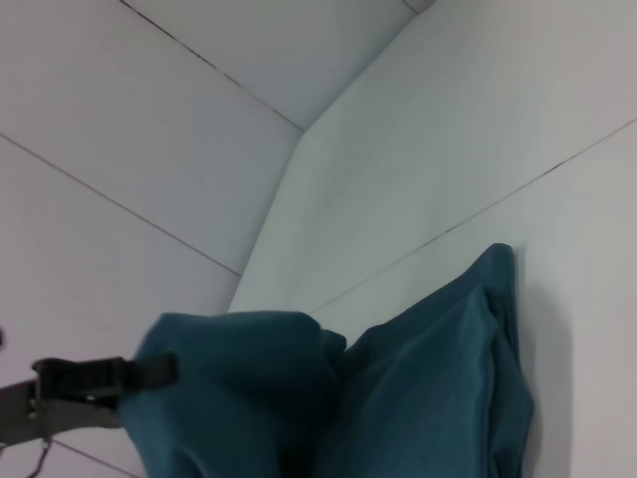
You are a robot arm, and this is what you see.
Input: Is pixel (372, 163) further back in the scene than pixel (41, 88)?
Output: nope
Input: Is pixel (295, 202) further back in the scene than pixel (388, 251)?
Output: yep
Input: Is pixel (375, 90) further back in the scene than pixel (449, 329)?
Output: yep
